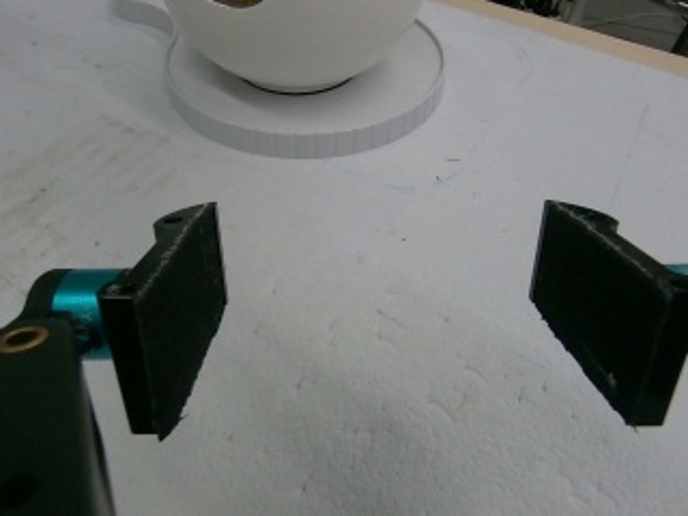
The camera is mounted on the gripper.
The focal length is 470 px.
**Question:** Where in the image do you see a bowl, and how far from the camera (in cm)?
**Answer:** (297,44), 20.6cm

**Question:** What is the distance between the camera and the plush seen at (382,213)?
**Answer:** no plush visible

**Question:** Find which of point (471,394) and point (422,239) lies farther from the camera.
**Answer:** point (422,239)

